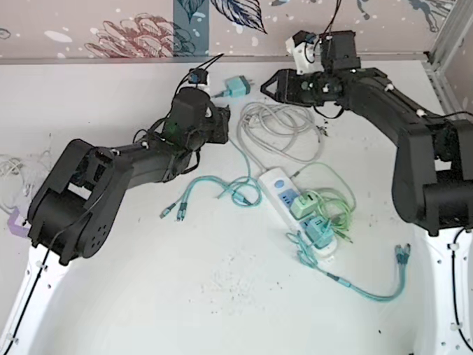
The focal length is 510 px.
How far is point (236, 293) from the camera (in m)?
0.876
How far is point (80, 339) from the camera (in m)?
0.864
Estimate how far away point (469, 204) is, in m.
0.636
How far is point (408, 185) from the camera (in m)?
0.644
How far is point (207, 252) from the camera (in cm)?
93.1
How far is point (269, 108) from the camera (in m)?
1.116
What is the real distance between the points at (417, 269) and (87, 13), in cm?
85.7
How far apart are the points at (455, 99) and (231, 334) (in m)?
0.797
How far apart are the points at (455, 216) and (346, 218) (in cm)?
31.8
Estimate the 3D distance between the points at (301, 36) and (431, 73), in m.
0.472
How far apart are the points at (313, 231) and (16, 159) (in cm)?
59.6
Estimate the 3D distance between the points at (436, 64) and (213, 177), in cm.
68.3
